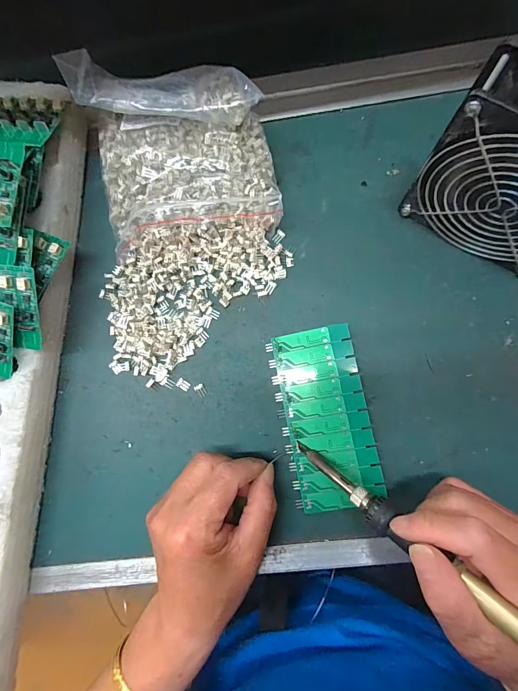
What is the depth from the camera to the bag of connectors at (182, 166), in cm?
27.6
